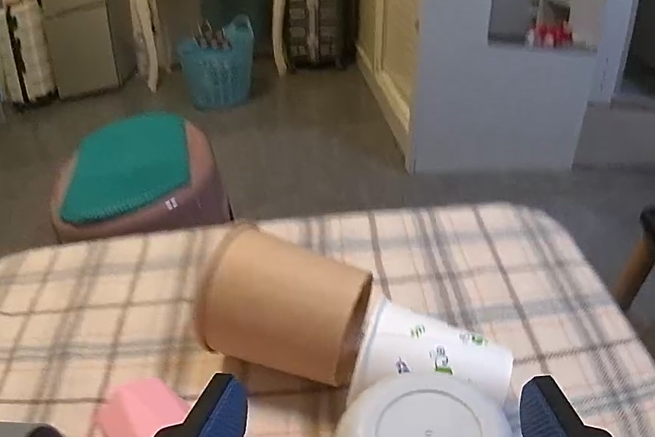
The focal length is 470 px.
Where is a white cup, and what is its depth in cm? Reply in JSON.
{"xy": [401, 342], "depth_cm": 24.5}
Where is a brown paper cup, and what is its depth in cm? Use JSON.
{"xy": [274, 304], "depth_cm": 25.7}
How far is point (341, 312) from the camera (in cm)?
25.6
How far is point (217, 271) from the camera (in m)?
0.259
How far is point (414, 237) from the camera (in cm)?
41.8
